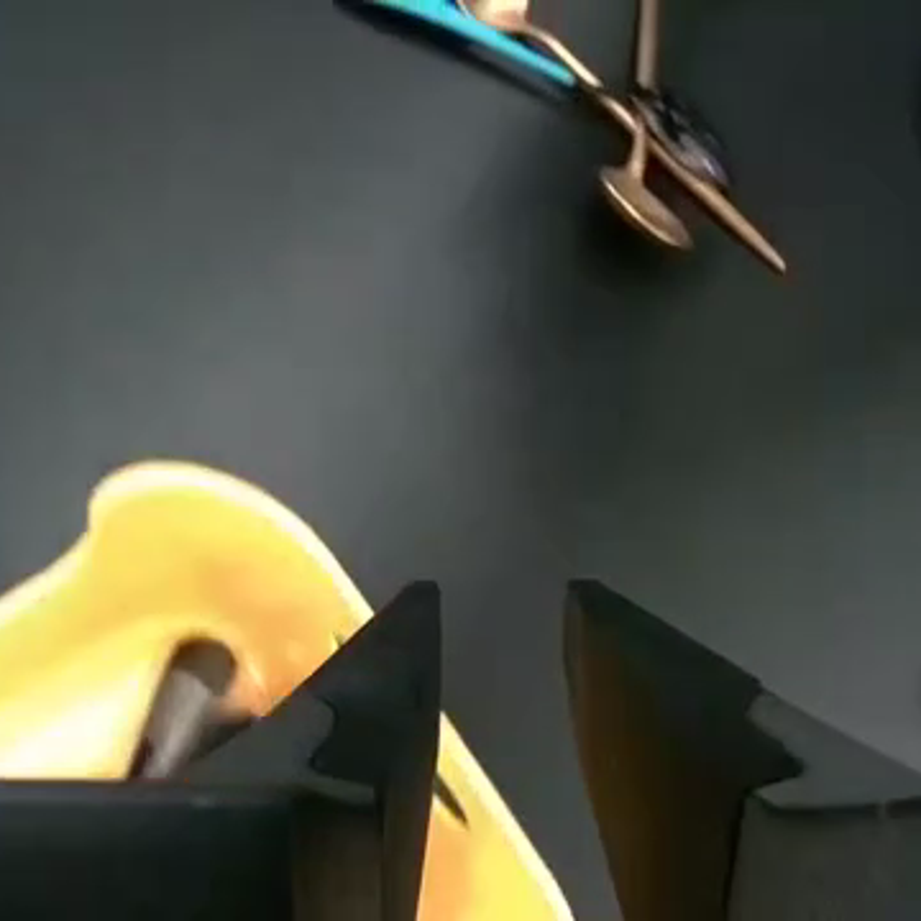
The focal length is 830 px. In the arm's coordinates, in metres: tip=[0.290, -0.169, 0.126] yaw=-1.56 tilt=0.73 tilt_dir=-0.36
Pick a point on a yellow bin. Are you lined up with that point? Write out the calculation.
Yellow bin: at (14, 699)
Going straight down, the gripper lands at: (311, 682)
Gap right in the picture ~ -0.076 m
Gap up in the picture ~ -0.006 m
Picture right, in the arm's axes = (cos(yaw), sin(yaw)) = (cos(-1.56), sin(-1.56)) = (0.011, -1.000)
Picture up, in the arm's axes = (-sin(yaw), cos(yaw)) = (1.000, 0.011)
Move = gap right * picture right + gap up * picture up = -0.076 * (0.011, -1.000) + (-0.006) * (1.000, 0.011) = (-0.007, 0.076) m
New position = tip + move = (0.290, -0.169) + (-0.007, 0.076) = (0.283, -0.093) m
Length of the move = sqrt((-0.007)**2 + 0.076**2) = 0.076 m
Lined up (within 0.02 m)? 0.076 >= 0.02, so no
